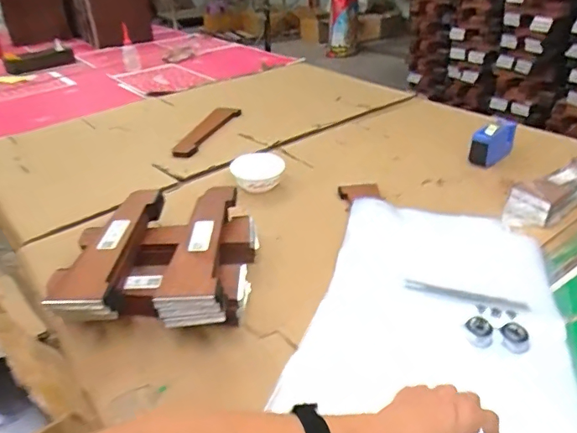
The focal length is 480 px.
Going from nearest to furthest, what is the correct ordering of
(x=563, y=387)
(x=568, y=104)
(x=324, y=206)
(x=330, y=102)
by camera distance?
1. (x=563, y=387)
2. (x=324, y=206)
3. (x=330, y=102)
4. (x=568, y=104)

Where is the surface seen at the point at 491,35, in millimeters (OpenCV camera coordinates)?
(796, -711, 1907)

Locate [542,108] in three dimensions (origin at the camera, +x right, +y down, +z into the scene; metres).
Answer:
(0.952, -0.405, 1.821)

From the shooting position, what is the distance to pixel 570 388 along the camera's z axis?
582mm

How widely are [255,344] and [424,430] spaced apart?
12.30 inches

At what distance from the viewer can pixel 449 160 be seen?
107.5 centimetres

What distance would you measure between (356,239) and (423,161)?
1.163ft

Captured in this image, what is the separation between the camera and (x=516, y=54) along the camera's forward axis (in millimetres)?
1828

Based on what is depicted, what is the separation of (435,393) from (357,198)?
526 millimetres

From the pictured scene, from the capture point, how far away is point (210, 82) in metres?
1.649

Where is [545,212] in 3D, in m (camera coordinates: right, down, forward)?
(0.457, -0.007, 0.861)

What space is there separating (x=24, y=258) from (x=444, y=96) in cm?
187.6

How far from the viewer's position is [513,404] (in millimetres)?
561

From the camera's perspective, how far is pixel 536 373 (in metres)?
0.599

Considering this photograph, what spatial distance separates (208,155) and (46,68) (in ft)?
3.729

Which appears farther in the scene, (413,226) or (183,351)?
(413,226)

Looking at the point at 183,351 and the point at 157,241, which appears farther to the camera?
the point at 157,241

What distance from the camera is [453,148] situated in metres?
1.107

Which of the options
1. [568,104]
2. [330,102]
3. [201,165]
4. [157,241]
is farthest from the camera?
[568,104]

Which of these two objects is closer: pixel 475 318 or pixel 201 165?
pixel 475 318

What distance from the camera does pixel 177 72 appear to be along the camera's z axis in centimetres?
179.9

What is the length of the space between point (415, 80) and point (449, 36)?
256 mm

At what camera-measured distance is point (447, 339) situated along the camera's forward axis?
2.114 feet
